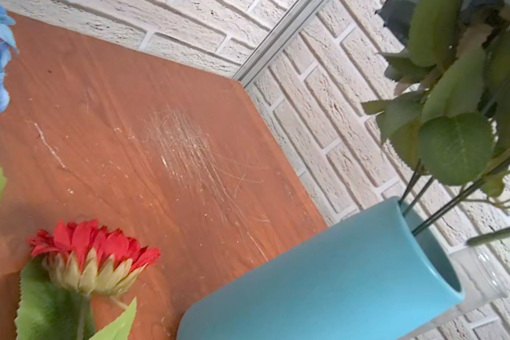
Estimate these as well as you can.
- how far away is the red bloom from the camera in this shot
- 243 mm
- Where along the depth axis is the blue vase, counting from the camera?
- 219 mm
- Quick question, how long is the red bloom?
- 75 mm
